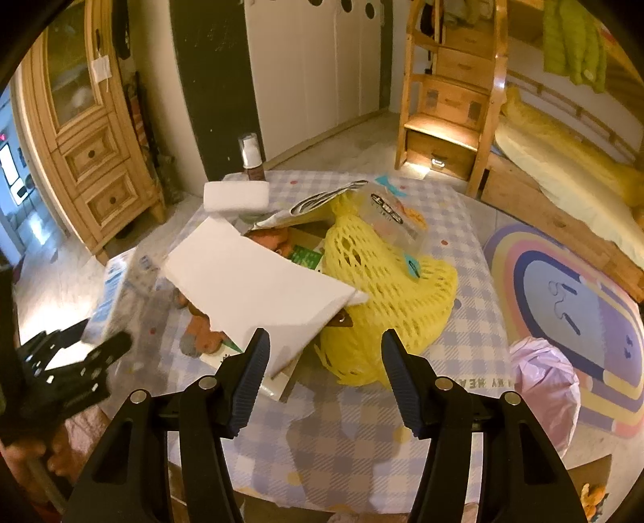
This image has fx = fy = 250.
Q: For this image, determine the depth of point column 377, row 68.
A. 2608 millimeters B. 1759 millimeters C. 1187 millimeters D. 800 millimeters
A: B. 1759 millimeters
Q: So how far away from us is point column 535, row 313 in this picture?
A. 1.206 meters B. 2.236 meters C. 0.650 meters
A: C. 0.650 meters
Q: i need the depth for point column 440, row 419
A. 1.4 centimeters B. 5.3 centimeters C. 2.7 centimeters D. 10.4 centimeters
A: B. 5.3 centimeters
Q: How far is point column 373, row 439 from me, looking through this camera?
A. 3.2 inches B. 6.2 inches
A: B. 6.2 inches
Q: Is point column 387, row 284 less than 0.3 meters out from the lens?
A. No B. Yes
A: B. Yes
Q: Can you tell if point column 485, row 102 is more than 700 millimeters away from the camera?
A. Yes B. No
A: A. Yes
